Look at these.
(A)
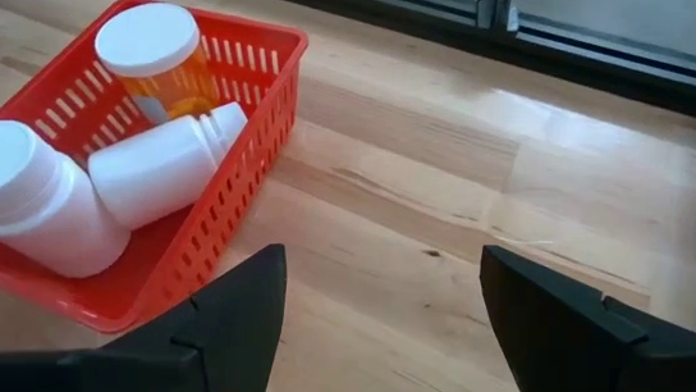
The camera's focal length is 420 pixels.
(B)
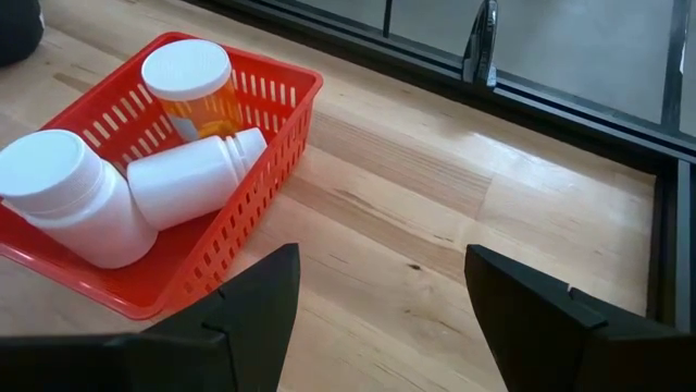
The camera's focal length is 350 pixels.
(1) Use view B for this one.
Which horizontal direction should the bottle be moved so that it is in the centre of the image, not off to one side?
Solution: right
